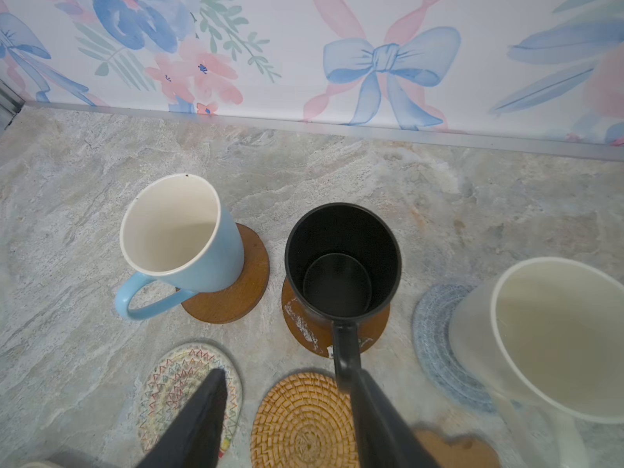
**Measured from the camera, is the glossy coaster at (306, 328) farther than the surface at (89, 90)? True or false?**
False.

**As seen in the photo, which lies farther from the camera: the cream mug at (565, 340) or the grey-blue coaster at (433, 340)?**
The grey-blue coaster.

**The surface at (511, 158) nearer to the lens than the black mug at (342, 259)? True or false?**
False.

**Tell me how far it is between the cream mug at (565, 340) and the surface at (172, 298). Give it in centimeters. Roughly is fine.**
31 cm.

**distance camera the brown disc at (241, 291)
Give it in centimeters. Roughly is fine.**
28 cm.

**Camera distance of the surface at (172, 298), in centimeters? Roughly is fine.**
24 cm.

